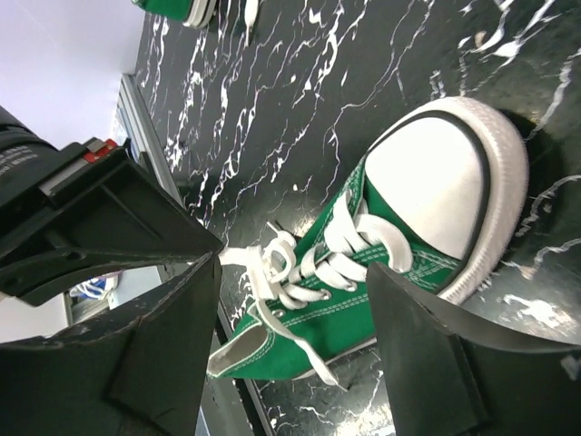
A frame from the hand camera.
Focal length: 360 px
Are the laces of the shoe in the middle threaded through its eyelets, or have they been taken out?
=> Threaded through the eyelets
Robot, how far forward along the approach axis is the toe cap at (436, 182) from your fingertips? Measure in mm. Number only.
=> 34
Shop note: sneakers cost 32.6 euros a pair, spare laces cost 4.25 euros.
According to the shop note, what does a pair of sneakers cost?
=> 32.6 euros
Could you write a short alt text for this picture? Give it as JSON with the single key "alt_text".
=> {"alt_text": "A black gripper over a green sneaker with white laces on a dark, white-veined marble-look surface"}
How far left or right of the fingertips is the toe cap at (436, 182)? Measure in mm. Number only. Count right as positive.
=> +65
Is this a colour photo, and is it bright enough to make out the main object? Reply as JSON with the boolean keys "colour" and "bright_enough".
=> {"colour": true, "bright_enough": true}
